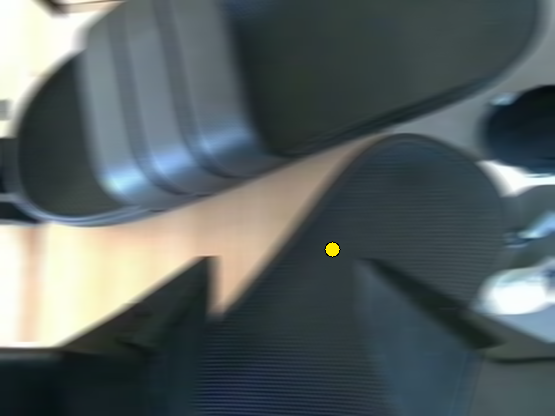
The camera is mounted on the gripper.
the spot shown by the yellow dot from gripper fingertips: 70 mm.
